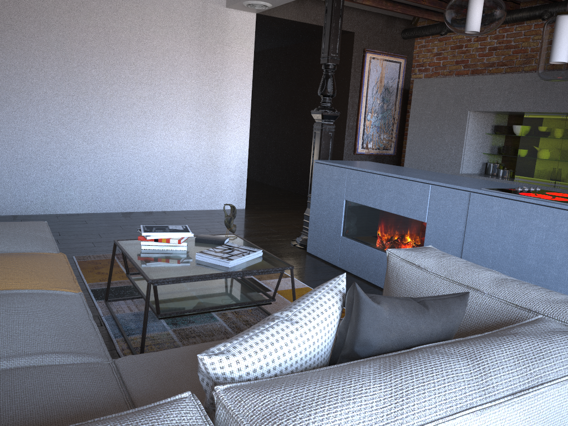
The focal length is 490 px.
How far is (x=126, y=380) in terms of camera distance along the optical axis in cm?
145

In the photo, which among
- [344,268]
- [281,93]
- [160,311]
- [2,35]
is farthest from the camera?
[281,93]

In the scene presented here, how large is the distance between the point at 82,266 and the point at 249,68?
3474 mm

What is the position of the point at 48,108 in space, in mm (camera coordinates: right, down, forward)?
(-2427, -1111, 5070)

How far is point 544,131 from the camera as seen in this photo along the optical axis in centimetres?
520

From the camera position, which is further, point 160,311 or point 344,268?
point 344,268

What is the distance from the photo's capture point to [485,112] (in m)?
5.77

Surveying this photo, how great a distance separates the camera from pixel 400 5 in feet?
20.3

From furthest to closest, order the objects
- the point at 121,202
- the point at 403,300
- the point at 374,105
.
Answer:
the point at 374,105 > the point at 121,202 > the point at 403,300

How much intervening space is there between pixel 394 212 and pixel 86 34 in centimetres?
377

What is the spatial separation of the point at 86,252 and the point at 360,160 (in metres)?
4.35

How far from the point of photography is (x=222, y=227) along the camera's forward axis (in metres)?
5.22

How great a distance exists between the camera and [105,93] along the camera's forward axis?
5313mm

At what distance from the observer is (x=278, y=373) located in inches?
40.6

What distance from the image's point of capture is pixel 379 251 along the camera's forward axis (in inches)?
141

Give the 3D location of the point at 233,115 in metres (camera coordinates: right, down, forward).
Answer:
(-0.62, -1.25, 6.09)

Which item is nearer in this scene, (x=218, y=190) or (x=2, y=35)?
(x=2, y=35)

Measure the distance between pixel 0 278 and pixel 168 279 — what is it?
69 cm

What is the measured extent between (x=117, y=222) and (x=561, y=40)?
4.18 metres

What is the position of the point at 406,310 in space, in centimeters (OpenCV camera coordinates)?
(30, 23, 121)

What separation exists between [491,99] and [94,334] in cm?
496

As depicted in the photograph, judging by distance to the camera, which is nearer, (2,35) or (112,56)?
(2,35)

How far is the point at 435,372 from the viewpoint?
1.01 meters
